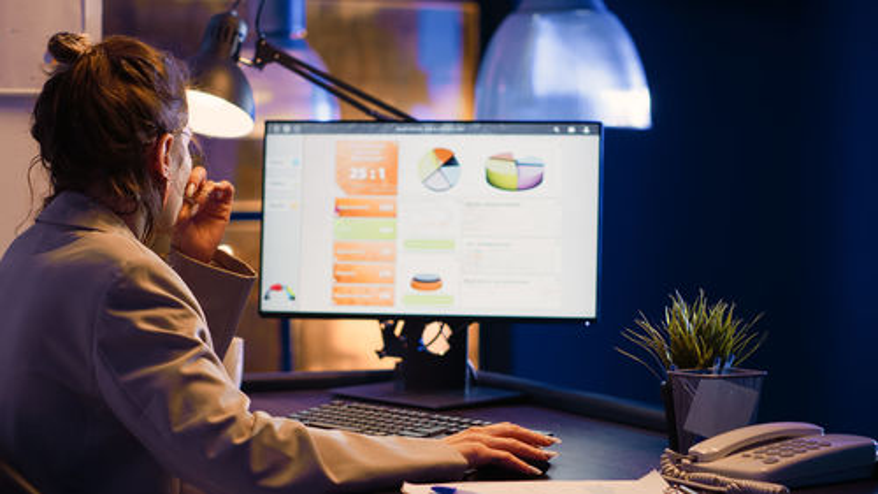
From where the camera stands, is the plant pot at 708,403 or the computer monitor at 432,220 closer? the plant pot
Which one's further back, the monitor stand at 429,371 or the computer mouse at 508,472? the monitor stand
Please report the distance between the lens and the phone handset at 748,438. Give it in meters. 1.752 meters
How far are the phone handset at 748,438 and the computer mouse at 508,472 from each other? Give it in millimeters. 292 millimeters
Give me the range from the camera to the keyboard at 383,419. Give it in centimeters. 201.2 centimeters
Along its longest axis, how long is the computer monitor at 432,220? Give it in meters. 0.534 meters
